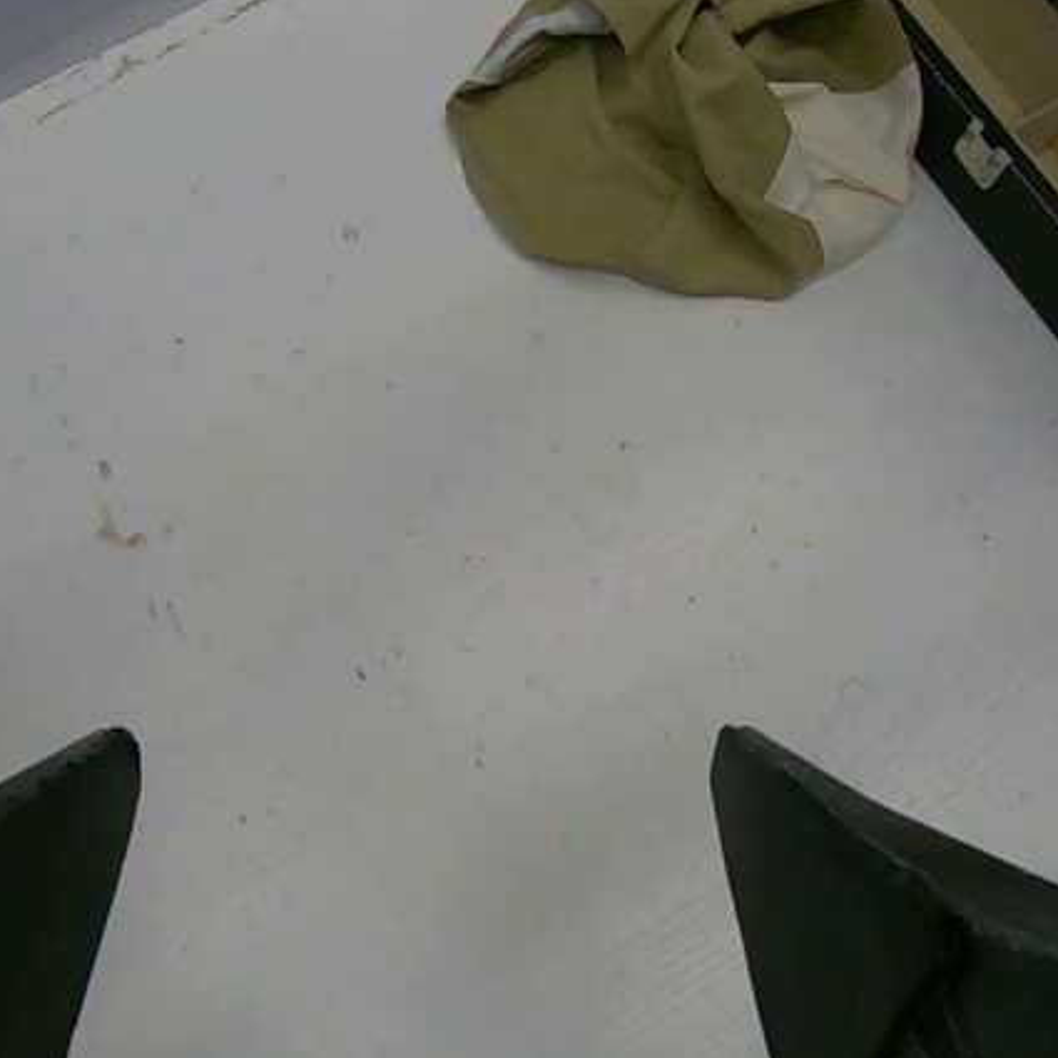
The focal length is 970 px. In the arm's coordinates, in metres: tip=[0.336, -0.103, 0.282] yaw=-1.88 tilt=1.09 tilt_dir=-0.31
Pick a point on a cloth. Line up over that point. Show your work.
Cloth: at (705, 135)
Going straight down, the gripper lands at: (457, 798)
Gap right in the picture: about 0.114 m
Gap up in the picture: about 0.297 m
Picture right, in the arm's axes = (cos(yaw), sin(yaw)) = (cos(-1.88), sin(-1.88)) = (-0.304, -0.953)
Picture up, in the arm's axes = (-sin(yaw), cos(yaw)) = (0.953, -0.304)
Move = gap right * picture right + gap up * picture up = 0.114 * (-0.304, -0.953) + 0.297 * (0.953, -0.304) = (0.248, -0.199) m
New position = tip + move = (0.336, -0.103) + (0.248, -0.199) = (0.584, -0.302) m
Length of the move = sqrt(0.248^2 + (-0.199)^2) = 0.318 m
Lined up already (within 0.02 m)? 0.318 >= 0.02, so no
